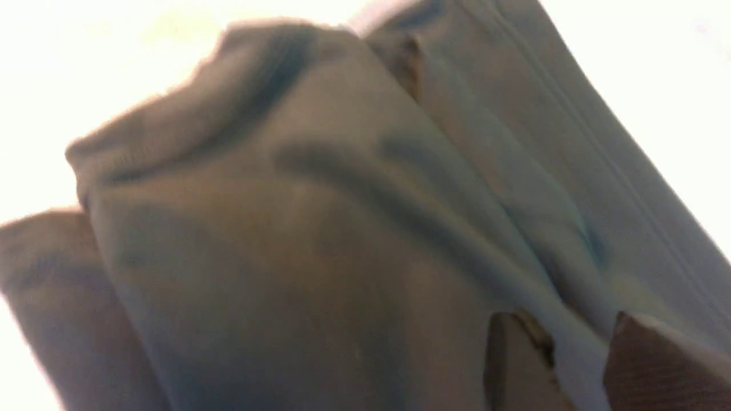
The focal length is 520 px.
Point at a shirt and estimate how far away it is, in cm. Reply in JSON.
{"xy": [320, 240], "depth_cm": 21.6}
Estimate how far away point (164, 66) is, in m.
0.233
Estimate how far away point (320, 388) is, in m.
0.205
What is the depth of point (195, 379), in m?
0.202
